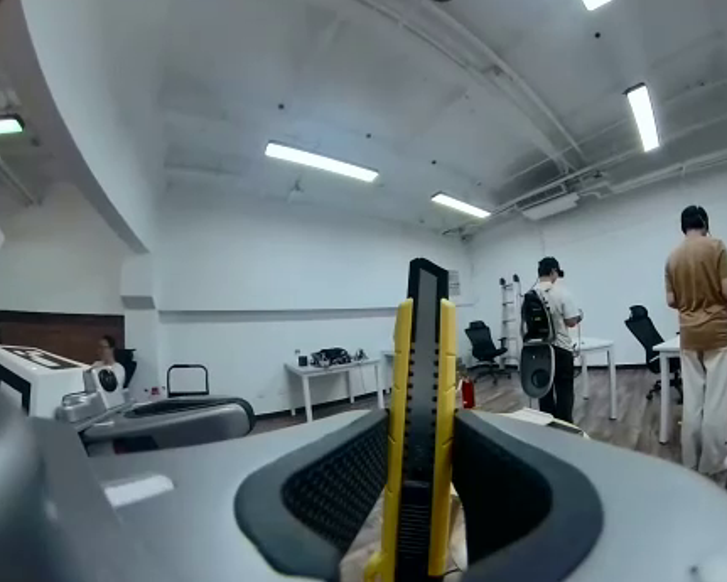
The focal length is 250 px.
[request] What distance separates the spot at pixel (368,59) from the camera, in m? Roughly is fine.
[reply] 1.7
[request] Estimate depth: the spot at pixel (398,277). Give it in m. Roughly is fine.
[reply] 4.1
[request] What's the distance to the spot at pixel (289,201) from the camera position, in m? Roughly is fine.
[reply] 3.4
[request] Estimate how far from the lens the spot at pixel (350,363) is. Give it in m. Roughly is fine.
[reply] 2.8
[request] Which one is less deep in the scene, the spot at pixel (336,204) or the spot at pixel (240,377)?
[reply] spot at pixel (240,377)
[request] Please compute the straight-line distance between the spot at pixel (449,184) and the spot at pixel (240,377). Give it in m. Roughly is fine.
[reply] 3.8
